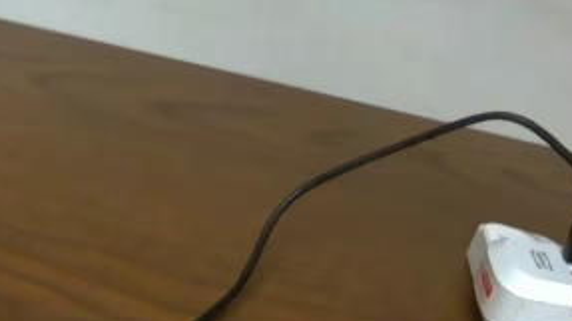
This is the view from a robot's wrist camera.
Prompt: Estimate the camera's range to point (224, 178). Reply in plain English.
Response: Depth: 450 mm.

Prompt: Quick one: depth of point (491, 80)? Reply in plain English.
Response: 608 mm, roughly.

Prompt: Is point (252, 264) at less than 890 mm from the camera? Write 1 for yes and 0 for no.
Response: 1

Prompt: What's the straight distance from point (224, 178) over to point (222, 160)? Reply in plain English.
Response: Roughly 22 mm.

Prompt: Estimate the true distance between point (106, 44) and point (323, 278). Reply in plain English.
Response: I get 352 mm.

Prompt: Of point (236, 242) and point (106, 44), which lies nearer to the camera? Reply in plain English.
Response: It looks like point (236, 242) is nearer.

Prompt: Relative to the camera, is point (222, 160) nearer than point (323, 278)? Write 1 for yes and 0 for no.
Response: 0

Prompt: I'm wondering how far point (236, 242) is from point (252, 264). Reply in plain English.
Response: ~23 mm

